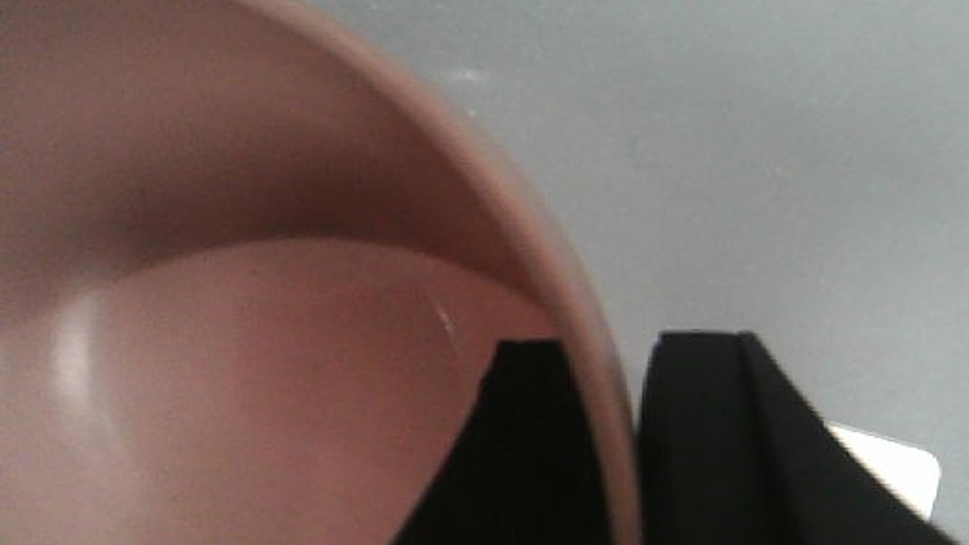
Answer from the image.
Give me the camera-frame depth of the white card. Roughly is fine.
Estimated at 189mm.
